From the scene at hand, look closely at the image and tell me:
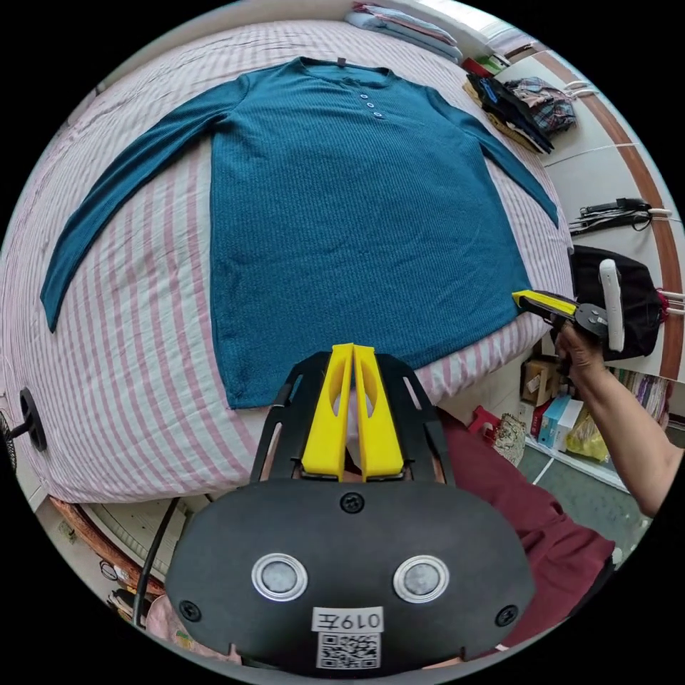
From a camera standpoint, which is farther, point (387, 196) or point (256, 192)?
point (387, 196)

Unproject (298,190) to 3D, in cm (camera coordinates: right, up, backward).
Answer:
(-6.6, 21.9, -22.8)

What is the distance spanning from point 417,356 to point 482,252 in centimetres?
26.4

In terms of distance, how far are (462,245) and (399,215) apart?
0.138 m

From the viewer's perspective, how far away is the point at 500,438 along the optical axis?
0.963m

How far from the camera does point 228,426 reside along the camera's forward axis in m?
0.237

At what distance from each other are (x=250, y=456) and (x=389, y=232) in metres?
0.387

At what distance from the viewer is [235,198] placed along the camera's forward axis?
8.04 inches

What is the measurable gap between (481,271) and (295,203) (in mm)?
350

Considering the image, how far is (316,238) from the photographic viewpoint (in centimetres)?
24.4

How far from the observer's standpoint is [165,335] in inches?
8.24

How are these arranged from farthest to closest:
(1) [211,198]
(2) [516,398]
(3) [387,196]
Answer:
(2) [516,398] > (3) [387,196] > (1) [211,198]

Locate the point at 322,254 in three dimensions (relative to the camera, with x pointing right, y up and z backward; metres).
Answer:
(-0.030, 0.122, -0.249)

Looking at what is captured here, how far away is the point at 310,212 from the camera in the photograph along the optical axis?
0.238 metres

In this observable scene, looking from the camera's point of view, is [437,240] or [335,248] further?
[437,240]

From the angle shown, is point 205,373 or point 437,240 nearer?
point 205,373

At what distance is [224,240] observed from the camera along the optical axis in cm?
20.9

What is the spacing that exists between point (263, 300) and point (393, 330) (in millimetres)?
177

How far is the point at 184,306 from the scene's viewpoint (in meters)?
0.216

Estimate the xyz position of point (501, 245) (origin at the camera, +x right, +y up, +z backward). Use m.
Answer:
(0.350, 0.228, -0.334)

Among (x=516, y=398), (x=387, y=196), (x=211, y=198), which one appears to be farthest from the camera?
(x=516, y=398)

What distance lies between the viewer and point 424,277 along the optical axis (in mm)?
285

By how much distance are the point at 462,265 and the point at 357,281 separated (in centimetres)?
20.4
